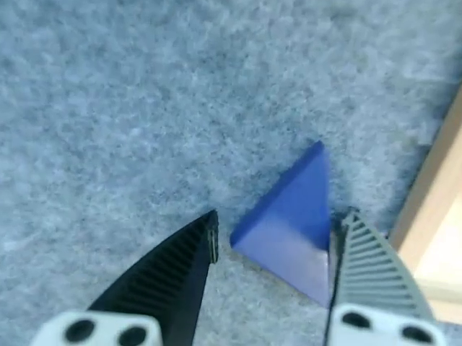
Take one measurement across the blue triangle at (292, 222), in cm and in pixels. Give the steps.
True span ≈ 3.1 cm
Opposite edges: (239, 222), (330, 223)
Span in the image = √((330 − 239)² + (223 − 222)²) = 91 px
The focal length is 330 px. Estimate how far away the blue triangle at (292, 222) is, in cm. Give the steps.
Distance = focal length × true span / span in the image = 330 × 3.1 / 91 = 11.2 cm
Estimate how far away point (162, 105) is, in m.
0.102
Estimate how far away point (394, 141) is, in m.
0.106
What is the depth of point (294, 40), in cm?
9.5
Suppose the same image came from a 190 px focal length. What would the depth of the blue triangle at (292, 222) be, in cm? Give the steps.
Distance = focal length × true span / span in the image = 190 × 3.1 / 91 = 6.5 cm
